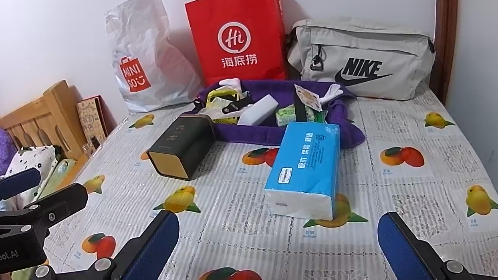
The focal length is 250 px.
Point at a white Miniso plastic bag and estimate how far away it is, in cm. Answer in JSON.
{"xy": [154, 76], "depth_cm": 55.9}
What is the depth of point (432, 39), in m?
0.624
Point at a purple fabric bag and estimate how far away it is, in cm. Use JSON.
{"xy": [268, 133], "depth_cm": 45.6}
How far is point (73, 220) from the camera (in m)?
0.346
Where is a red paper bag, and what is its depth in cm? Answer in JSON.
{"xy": [236, 29], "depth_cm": 55.9}
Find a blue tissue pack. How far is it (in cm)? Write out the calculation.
Position in the image: (301, 182)
Edge pixels: (272, 166), (337, 173)
Apparent span = sqrt((337 - 272)^2 + (173 - 166)^2) = 65 px
Physical span: about 8.8 cm
Depth = focal length * physical span / apparent span = 250 * 8.8 / 65 = 33.8 cm
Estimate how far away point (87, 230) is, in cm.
33.0
